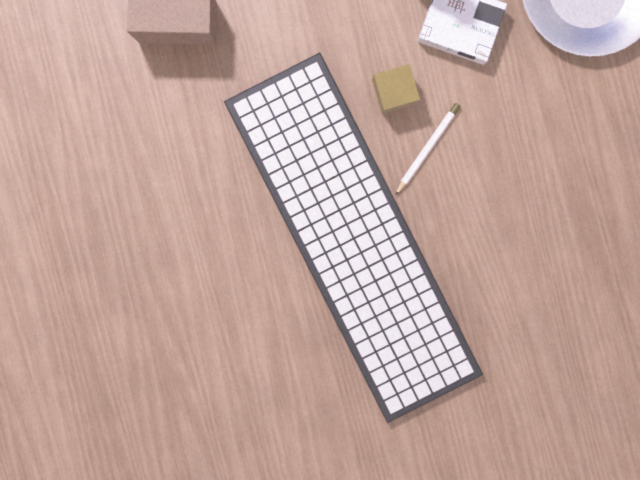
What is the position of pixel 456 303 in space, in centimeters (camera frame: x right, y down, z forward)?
(16.6, 7.7, 121.0)

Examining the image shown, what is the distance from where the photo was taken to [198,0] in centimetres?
112.7

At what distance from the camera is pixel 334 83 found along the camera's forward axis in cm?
119.1

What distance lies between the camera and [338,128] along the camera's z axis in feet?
3.900

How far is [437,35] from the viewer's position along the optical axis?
117.5 centimetres

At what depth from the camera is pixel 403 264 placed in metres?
1.195

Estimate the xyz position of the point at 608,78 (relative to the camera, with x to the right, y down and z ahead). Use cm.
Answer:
(34.9, -19.5, 120.5)

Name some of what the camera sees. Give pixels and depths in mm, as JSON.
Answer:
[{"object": "box", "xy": [463, 27], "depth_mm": 1175}, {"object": "keyboard", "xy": [353, 237], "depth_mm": 1194}]

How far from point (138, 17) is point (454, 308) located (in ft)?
1.655

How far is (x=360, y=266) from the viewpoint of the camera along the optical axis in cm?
119.2

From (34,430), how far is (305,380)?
33.5 centimetres

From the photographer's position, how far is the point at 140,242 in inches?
47.56

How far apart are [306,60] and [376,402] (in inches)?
16.57

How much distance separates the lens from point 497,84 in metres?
1.205

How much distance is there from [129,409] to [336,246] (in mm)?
321
